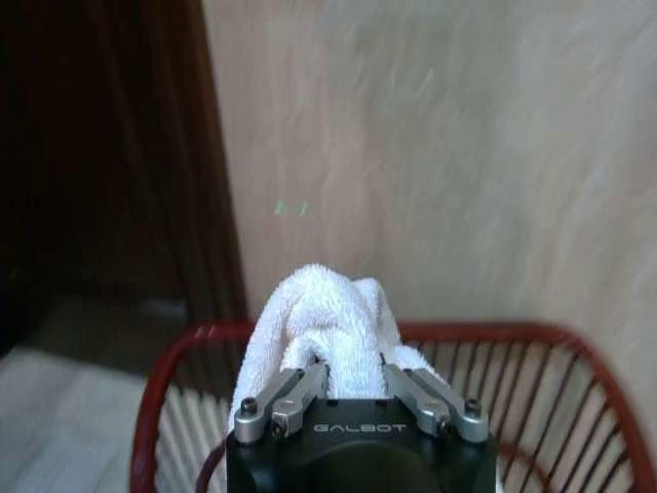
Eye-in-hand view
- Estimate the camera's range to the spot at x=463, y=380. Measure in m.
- about 0.393 metres
